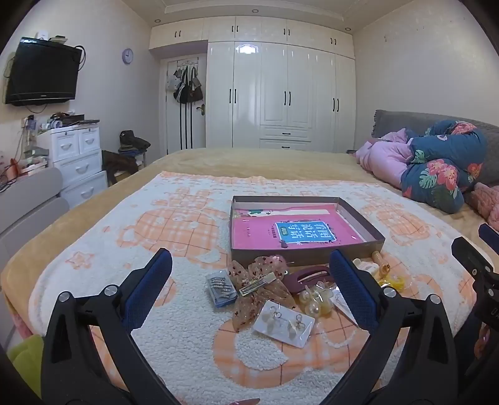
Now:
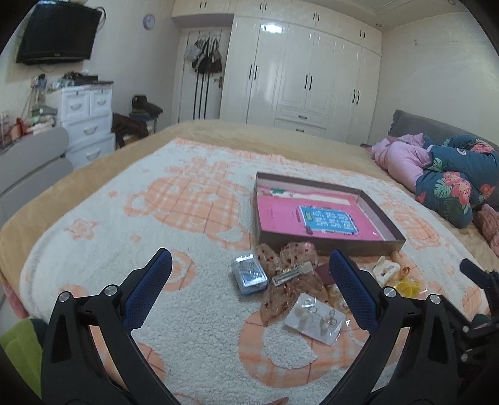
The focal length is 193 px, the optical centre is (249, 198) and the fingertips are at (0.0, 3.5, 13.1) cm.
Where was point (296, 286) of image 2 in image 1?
[261, 295]
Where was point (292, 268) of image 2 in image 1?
[257, 279]
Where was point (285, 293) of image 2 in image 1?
[253, 302]
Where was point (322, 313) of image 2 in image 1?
[288, 318]
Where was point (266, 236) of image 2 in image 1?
[240, 254]
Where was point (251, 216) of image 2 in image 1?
[229, 237]
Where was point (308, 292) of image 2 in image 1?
[273, 299]
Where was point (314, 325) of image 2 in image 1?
[282, 329]
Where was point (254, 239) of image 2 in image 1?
[230, 258]
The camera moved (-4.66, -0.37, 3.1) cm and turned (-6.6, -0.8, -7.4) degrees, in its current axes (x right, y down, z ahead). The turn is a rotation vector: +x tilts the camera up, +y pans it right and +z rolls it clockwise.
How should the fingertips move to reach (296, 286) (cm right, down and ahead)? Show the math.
Match in image 1: (261, 295)
Lens distortion: too large to triangulate
Estimated depth ≈ 19.0 cm
Right of the camera ≈ 5.1 cm
Down from the camera ≈ 9.6 cm
From the fingertips = (right, down, depth) - fingertips = (5.1, 9.6, 19.0) - (0.0, 3.5, 13.1) = (5.1, 6.1, 5.9) cm
Between the fingers? no
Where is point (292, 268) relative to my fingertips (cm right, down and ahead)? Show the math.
Match in image 1: (257, 279)
Lens distortion: too large to triangulate
Estimated depth ≈ 20.2 cm
Right of the camera ≈ 4.8 cm
Down from the camera ≈ 7.9 cm
From the fingertips = (right, down, depth) - fingertips = (4.8, 7.9, 20.2) - (0.0, 3.5, 13.1) = (4.8, 4.4, 7.1) cm
Between the fingers? no
